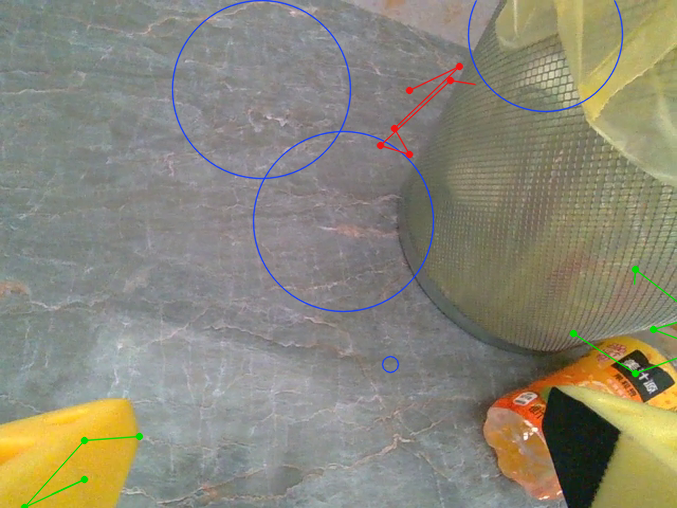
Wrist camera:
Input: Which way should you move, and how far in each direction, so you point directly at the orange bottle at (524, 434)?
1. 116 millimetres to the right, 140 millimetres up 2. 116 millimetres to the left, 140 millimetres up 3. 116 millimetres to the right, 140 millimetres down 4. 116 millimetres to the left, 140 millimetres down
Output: 3
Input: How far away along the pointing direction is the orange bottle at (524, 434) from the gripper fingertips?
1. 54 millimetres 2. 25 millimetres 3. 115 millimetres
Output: 3
